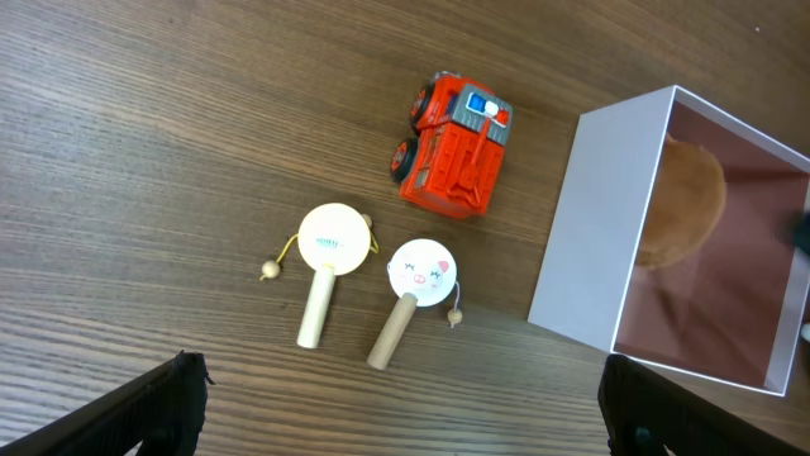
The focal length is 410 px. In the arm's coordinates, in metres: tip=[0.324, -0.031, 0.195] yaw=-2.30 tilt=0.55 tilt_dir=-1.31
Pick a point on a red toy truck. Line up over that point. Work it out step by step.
Red toy truck: pixel (446, 164)
Spot straight below the gripper: (313, 275)
Gap right in the picture ~ 0.073 m
Gap up in the picture ~ 0.072 m
Picture right, in the arm's axes = (cos(yaw), sin(yaw)) = (cos(-2.30), sin(-2.30)) = (-0.666, -0.746)
Picture up, in the arm's axes = (-sin(yaw), cos(yaw)) = (0.746, -0.666)
Move = gap right * picture right + gap up * picture up = 0.073 * (-0.666, -0.746) + 0.072 * (0.746, -0.666) = (0.005, -0.102) m
New position = tip + move = (0.324, -0.031) + (0.005, -0.102) = (0.329, -0.133) m
Distance to move = sqrt(0.005**2 + (-0.102)**2) = 0.102 m
Already lined up (within 0.02 m)? 0.102 >= 0.02, so no
